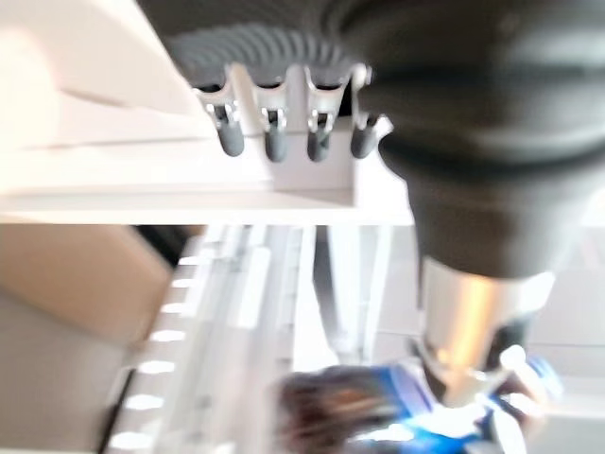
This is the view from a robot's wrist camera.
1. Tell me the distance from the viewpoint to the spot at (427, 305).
Depth: 84 millimetres.
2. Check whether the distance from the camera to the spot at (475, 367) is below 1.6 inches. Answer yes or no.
no
